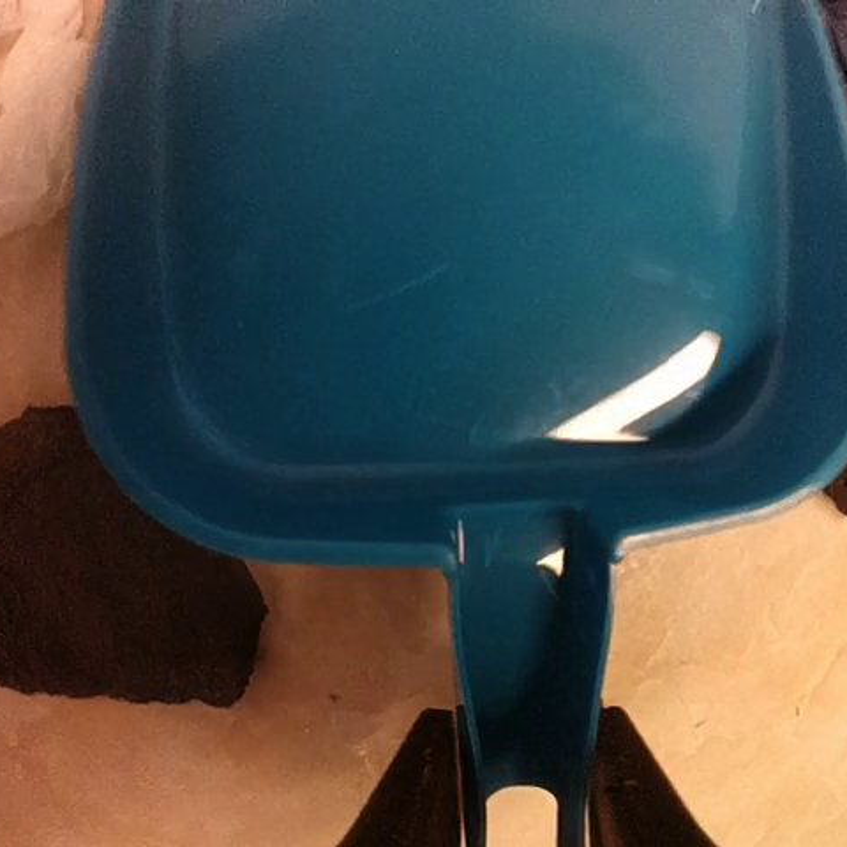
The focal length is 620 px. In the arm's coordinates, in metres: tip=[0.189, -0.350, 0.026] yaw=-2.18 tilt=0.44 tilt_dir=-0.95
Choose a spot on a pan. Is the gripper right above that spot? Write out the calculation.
Pan: pixel (461, 246)
Where the gripper would land: (522, 732)
Error right in the picture ≈ -0.007 m
Error up in the picture ≈ 0.079 m
Picture right, in the arm's axes = (cos(yaw), sin(yaw)) = (cos(-2.18), sin(-2.18)) = (-0.572, -0.820)
Picture up, in the arm's axes = (-sin(yaw), cos(yaw)) = (0.820, -0.572)
Move = error right × picture right + error up × picture up = -0.007 × (-0.572, -0.820) + 0.079 × (0.820, -0.572) = (0.069, -0.039) m
New position = tip + move = (0.189, -0.350) + (0.069, -0.039) = (0.258, -0.389) m
Distance to move = √(0.069² + (-0.039)²) = 0.079 m
Lined up (within 0.02 m)? 0.079 ≥ 0.02, so no
